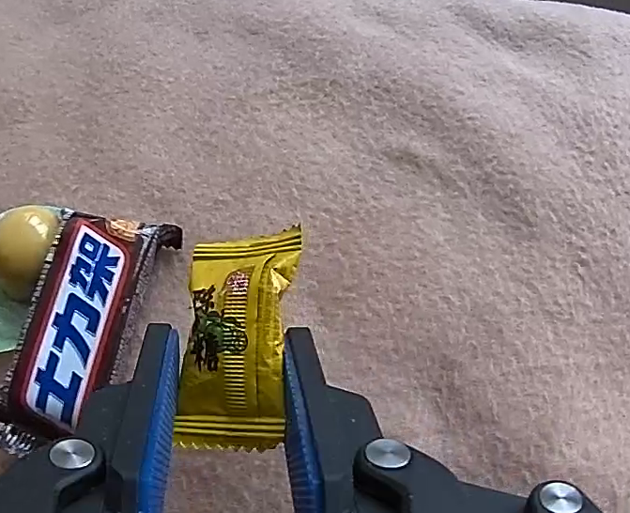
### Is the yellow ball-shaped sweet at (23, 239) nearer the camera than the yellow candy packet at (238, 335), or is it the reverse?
yellow candy packet

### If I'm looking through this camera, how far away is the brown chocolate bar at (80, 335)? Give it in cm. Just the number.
14.0

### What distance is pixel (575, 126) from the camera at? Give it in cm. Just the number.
18.7

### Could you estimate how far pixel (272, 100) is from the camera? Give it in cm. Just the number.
19.5

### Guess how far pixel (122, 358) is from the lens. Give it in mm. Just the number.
152

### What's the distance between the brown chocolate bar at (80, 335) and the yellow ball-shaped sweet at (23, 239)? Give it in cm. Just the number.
3.8

